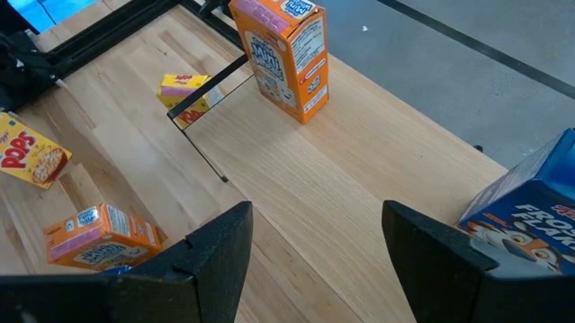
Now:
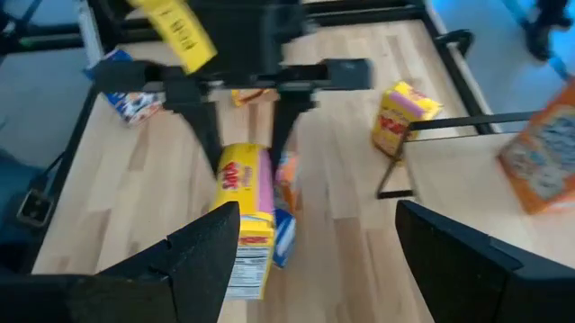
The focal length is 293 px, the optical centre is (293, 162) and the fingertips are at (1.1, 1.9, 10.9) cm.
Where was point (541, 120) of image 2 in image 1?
[249, 51]
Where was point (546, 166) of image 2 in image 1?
[277, 83]
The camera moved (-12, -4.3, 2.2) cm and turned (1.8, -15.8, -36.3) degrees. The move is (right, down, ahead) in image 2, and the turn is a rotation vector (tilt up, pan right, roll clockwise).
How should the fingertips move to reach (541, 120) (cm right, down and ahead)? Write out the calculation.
Match in image 1: (249, 51)
Lens distortion: small
Without the rotation = (249, 51) rotated by (-1.8, 15.8, 36.3) degrees = (398, 78)
Disparity in x = 398 - 541 = -143 px
Pixels from centre = 398 - 293 = 105 px
Depth = (focal length · move right - pixels from centre · move ahead) / disparity = (293 · (-12) - 105 · 2.2) / (-143) = (-3516 - 231) / (-143) = -3747 / (-143) = 26.2 cm
Right of the camera ≈ 22.4 cm
Down from the camera ≈ -3.8 cm
Offset = (right, down, depth) - fingertips = (22.4, -3.8, 26.2) - (1.1, 1.9, 10.9) = (21.3, -5.7, 15.3) cm
Between the fingers? no
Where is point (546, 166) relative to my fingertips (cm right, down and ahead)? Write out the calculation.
Match in image 1: (277, 83)
Lens distortion: small
Without the rotation = (277, 83) rotated by (-1.8, 15.8, 36.3) degrees = (403, 121)
Disparity in x = 403 - 546 = -143 px
Pixels from centre = 403 - 293 = 110 px
Depth = (focal length · move right - pixels from centre · move ahead) / disparity = (293 · (-12) - 110 · 2.2) / (-143) = (-3516 - 242) / (-143) = -3758 / (-143) = 26.3 cm
Right of the camera ≈ 23.0 cm
Down from the camera ≈ 0.4 cm
Offset = (right, down, depth) - fingertips = (23.0, 0.4, 26.3) - (1.1, 1.9, 10.9) = (21.9, -1.5, 15.4) cm
Between the fingers? no
